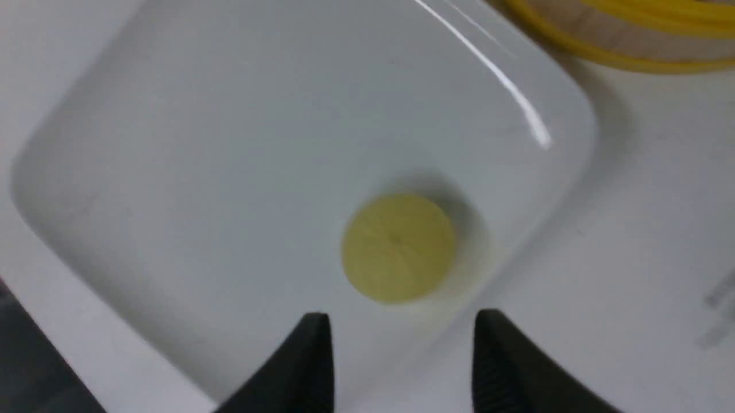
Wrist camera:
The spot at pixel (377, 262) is 43 mm above the table.
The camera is 286 mm above the table.
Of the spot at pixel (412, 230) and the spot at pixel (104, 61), the spot at pixel (104, 61) is lower.
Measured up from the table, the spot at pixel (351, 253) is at 43 mm.
